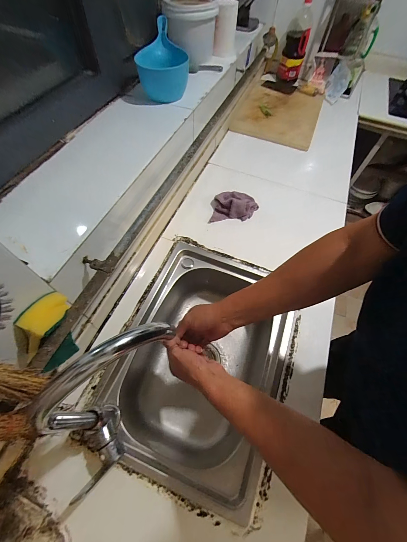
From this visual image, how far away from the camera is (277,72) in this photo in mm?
1252

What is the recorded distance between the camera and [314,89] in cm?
116.6

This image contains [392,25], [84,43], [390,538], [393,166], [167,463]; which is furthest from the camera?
[393,166]

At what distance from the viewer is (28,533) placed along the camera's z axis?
1.296ft

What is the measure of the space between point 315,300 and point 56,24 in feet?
2.53

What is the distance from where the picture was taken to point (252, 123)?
3.388 feet

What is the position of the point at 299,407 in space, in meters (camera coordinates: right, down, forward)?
(0.205, 0.291, 0.507)

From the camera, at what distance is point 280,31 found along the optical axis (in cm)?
119.1

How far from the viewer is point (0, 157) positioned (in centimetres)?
49.1

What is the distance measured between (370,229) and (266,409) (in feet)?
0.93

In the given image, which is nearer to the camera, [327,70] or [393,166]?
[327,70]

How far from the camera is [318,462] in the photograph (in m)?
0.26

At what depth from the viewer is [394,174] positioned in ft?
4.92

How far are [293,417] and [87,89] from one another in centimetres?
84.9

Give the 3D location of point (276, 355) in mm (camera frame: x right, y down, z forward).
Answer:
(178, 205, 580)

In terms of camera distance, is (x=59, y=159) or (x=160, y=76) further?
(x=160, y=76)

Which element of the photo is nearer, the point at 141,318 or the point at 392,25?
the point at 141,318

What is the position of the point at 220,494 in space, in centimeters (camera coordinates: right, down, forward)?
(3.2, 42.1, 44.7)

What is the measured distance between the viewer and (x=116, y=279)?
1.952 feet

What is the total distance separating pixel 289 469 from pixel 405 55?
71.52 inches

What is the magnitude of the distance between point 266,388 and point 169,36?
38.86 inches

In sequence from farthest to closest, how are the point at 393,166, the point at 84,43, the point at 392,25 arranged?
1. the point at 393,166
2. the point at 392,25
3. the point at 84,43

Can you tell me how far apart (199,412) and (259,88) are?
143.1 centimetres
